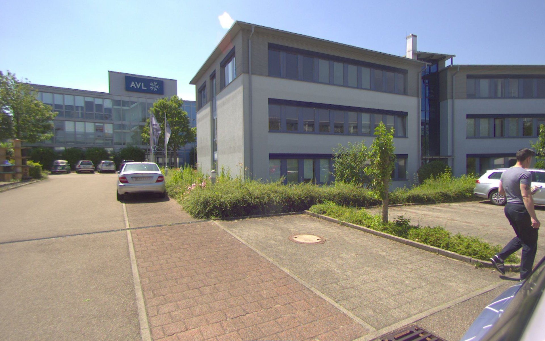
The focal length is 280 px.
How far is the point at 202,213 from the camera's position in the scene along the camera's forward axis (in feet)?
24.2

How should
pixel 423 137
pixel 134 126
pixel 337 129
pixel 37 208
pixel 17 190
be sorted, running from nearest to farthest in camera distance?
pixel 37 208 → pixel 17 190 → pixel 337 129 → pixel 423 137 → pixel 134 126

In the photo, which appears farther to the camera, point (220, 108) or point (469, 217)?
point (220, 108)

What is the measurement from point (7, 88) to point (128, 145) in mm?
14249

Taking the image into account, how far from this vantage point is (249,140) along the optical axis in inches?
639

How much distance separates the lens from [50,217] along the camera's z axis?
7.43 meters

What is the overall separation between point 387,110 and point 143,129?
32.3m

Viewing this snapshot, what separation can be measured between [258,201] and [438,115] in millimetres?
22953

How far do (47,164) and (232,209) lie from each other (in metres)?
38.9

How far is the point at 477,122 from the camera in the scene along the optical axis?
23.7 meters

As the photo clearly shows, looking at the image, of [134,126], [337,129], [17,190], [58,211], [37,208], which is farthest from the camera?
[134,126]

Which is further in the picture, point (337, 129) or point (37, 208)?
point (337, 129)

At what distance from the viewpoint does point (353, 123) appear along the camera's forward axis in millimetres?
19931

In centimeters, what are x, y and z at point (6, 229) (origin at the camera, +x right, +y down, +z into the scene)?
(-571, 129, 613)

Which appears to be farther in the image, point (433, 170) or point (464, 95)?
point (464, 95)

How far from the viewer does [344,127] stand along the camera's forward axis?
64.1 ft

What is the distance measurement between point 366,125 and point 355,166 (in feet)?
31.2

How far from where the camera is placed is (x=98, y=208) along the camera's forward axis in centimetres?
888

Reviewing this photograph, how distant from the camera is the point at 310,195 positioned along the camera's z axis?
8.79 m

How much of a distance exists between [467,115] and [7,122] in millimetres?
43082

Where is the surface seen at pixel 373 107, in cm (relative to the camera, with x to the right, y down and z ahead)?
(761, -417, 2043)

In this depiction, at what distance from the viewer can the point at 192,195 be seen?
797cm

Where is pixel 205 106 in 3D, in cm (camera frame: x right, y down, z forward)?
(-545, -505, 2442)
